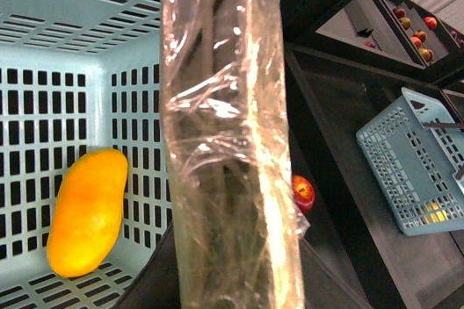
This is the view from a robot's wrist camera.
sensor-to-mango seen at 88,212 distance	301 millimetres
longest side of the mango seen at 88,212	116 millimetres
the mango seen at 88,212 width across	61 millimetres
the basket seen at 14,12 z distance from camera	230 millimetres
